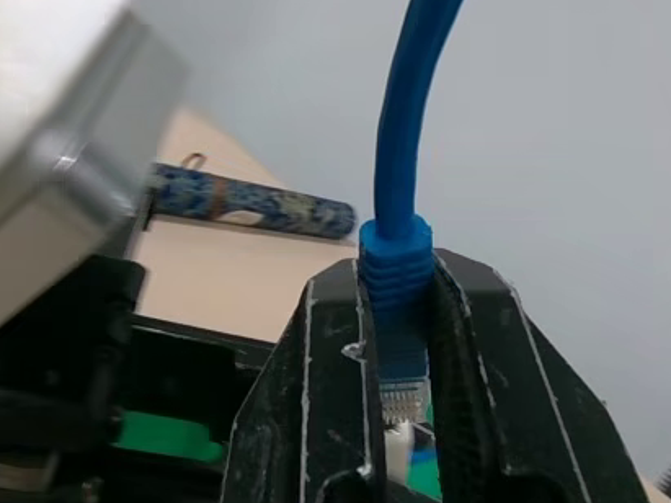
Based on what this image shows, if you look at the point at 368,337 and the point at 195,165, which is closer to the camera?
the point at 368,337

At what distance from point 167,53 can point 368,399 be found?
6.9cm

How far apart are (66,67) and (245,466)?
0.183 feet

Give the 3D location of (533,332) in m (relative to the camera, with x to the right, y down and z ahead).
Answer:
(0.022, 0.009, 0.073)

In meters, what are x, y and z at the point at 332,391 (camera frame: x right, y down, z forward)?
(0.000, 0.014, 0.065)

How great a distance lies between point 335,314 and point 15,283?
0.049 meters

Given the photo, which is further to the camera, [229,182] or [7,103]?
[229,182]

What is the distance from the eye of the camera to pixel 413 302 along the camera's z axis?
89mm

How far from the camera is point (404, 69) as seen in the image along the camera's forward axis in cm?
7.1

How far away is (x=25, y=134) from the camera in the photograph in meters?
0.079

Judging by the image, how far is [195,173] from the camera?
49.3cm

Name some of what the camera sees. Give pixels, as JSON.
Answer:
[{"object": "small clear plug", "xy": [400, 400]}, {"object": "blue cable", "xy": [446, 28]}]

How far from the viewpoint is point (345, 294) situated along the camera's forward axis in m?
0.079

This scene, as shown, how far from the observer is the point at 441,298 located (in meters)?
0.082

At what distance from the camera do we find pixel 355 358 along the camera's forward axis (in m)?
0.069

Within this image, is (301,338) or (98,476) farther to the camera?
(98,476)

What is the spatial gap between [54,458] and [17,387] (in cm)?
1.7

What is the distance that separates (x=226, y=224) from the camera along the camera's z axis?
0.528 metres
